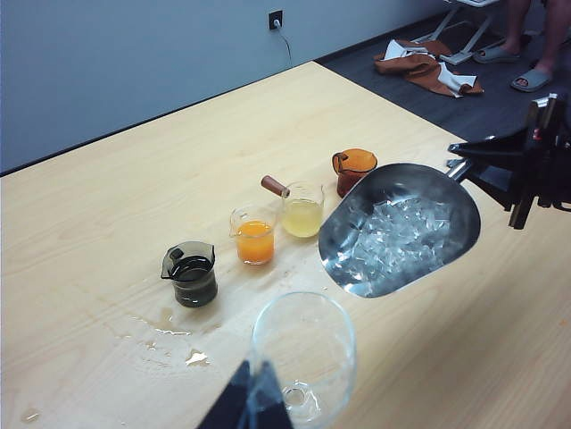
Measured at the fingertips, my distance to the scoop located at column 393, row 183 is 35cm.
